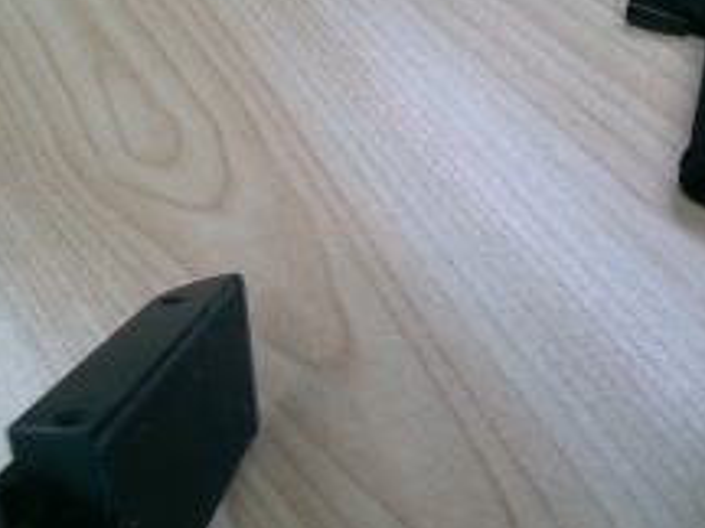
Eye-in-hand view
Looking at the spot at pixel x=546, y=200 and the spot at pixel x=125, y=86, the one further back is the spot at pixel x=125, y=86.
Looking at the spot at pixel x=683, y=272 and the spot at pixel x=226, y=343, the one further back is the spot at pixel x=683, y=272.
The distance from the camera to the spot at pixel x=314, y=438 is 10.2 centimeters.
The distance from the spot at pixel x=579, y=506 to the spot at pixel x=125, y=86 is 10.8 centimeters.
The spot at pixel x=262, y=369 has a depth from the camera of 10.8 centimeters.
